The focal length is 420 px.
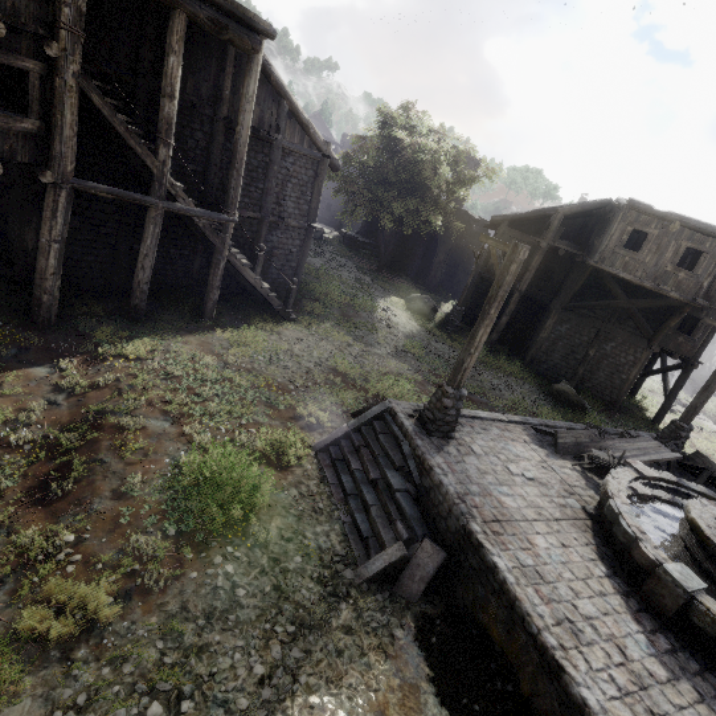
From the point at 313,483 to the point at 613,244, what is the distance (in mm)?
17931

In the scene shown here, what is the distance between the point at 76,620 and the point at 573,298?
22775 millimetres

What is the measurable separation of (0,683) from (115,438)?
4608 mm

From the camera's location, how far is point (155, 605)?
629 centimetres

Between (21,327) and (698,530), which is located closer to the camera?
(698,530)

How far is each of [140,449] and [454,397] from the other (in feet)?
22.8

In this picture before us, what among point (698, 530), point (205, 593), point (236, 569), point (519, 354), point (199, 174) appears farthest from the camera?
point (519, 354)

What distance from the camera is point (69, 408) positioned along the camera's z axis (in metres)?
9.85

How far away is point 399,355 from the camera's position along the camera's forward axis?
62.2ft

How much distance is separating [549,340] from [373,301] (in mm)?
9994

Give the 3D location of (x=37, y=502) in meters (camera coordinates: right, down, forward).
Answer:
(-5.76, 2.60, 7.86)

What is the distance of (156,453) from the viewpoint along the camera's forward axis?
8.99 metres

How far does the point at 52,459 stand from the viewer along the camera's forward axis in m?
8.64

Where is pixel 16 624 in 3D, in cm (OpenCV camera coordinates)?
(-438, 342, 563)

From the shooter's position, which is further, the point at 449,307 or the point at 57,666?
the point at 449,307

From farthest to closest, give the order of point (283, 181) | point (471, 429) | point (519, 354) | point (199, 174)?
point (519, 354) > point (283, 181) > point (199, 174) > point (471, 429)

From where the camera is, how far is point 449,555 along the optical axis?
7.95 meters

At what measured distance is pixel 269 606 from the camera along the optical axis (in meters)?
6.80

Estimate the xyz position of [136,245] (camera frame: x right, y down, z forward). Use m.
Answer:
(-7.55, -3.86, 14.81)

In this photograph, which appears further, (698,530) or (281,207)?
(281,207)

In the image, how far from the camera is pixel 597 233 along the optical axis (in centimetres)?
2106

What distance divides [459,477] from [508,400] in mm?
10191

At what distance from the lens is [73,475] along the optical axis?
8228mm
